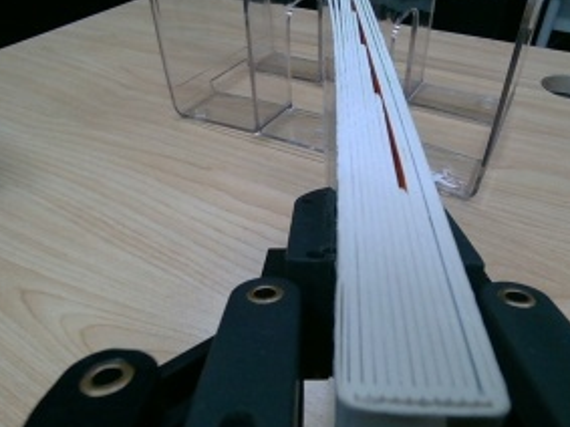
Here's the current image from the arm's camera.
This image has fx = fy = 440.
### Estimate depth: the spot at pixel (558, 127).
0.317 m.

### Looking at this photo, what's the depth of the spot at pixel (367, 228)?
0.079 m.

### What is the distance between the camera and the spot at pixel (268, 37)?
0.297 m.

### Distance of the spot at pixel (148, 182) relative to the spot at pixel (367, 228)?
0.247 m.

